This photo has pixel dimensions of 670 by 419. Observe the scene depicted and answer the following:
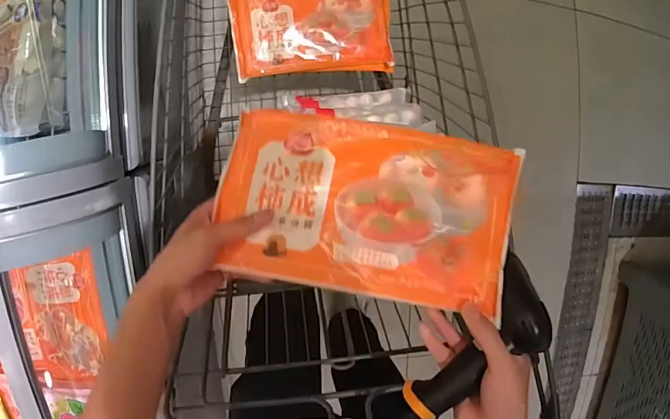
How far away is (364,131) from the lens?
1.425ft

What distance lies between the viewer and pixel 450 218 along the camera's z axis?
394mm

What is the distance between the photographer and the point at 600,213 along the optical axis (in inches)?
59.23

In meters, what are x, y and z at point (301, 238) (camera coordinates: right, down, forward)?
(-0.029, 0.025, 0.397)

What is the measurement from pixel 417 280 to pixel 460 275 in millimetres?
38

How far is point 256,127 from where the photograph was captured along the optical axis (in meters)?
0.433

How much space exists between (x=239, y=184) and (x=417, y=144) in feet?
0.552

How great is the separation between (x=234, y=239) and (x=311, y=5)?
53.9cm

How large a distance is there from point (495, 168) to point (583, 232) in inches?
52.07

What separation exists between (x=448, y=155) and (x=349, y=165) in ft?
0.306

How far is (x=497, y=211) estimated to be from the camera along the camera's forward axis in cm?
39.2

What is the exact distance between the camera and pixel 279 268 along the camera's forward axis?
0.396m

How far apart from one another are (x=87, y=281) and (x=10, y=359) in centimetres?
23.7

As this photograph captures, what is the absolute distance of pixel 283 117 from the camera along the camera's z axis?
1.444 ft

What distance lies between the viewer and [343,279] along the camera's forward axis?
38.1 centimetres

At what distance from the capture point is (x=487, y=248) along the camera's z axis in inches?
15.08

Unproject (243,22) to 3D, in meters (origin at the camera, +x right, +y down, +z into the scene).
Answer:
(-0.153, -0.334, 0.748)

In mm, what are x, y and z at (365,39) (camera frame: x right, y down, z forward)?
(55, -306, 780)
